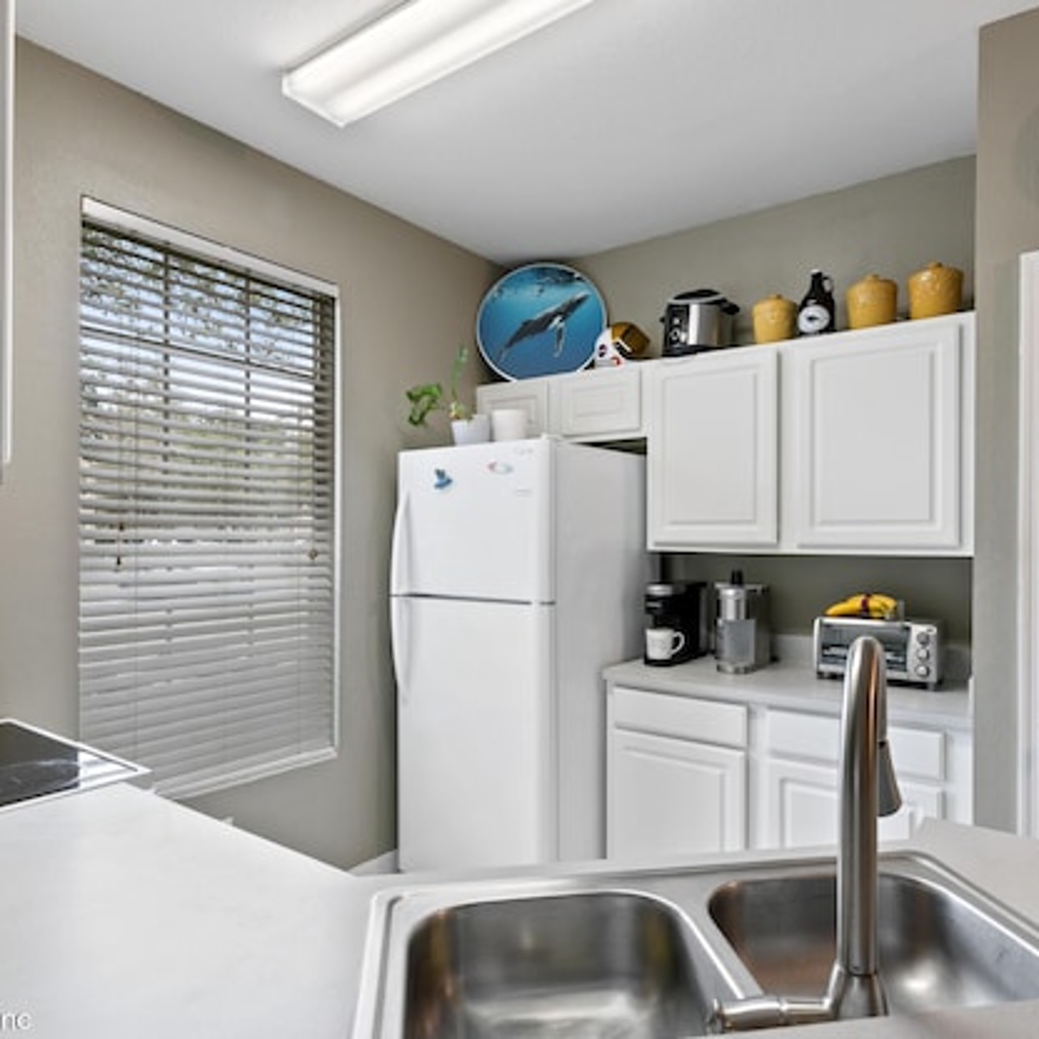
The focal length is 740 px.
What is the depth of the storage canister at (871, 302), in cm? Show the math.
Edge pixels: (871, 274), (871, 327)
Physical span: about 18.1 cm
Span in pixels = 327 - 274 = 53 px
Distance = focal length * physical span / span in pixels = 740 * 18.1 / 53 = 252.7 cm
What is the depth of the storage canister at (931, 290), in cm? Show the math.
Edge pixels: (934, 261), (934, 317)
Physical span: about 18.1 cm
Span in pixels = 317 - 261 = 56 px
Distance = focal length * physical span / span in pixels = 740 * 18.1 / 56 = 239.2 cm
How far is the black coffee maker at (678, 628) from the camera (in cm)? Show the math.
Edge pixels: (676, 580), (676, 664)
Physical span: about 32.1 cm
Span in pixels = 664 - 580 = 84 px
Distance = focal length * physical span / span in pixels = 740 * 32.1 / 84 = 282.8 cm
